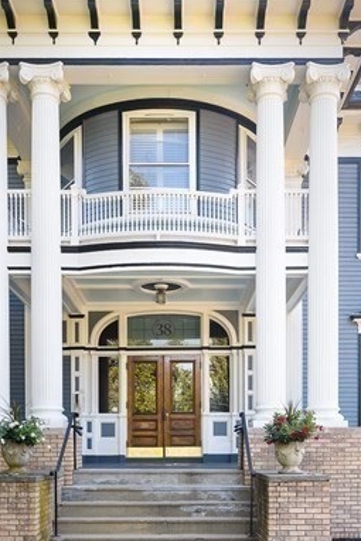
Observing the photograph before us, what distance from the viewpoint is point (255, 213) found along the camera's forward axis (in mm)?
14368

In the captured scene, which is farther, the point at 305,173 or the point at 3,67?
the point at 305,173

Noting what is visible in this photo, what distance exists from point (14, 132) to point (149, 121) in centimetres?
248

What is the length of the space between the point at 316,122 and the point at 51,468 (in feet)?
20.5

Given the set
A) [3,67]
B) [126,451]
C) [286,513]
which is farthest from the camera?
[126,451]

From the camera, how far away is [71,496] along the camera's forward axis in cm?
1302

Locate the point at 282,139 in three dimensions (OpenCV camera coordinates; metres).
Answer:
(1.52, -1.96, 13.55)

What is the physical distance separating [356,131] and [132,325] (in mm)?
5947

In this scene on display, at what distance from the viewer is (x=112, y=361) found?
18.0 m

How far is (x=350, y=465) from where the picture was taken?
42.9 ft

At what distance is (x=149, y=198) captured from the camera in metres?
14.8

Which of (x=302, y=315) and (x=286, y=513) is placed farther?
(x=302, y=315)

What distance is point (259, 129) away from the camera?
13517 millimetres

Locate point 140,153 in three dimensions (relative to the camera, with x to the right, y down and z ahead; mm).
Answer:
(-674, -1977, 15481)

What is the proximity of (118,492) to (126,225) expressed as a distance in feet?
13.3

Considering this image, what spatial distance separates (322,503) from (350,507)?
189cm

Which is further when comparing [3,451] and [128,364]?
[128,364]

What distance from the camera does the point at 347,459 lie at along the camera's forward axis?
13.1 meters

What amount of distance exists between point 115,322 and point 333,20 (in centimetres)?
749

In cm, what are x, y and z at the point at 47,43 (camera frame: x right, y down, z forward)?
(-201, -342, 1369)

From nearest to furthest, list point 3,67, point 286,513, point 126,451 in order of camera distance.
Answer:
point 286,513, point 3,67, point 126,451

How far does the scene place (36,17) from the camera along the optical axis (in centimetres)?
1349

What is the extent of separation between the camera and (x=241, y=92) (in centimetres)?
1530
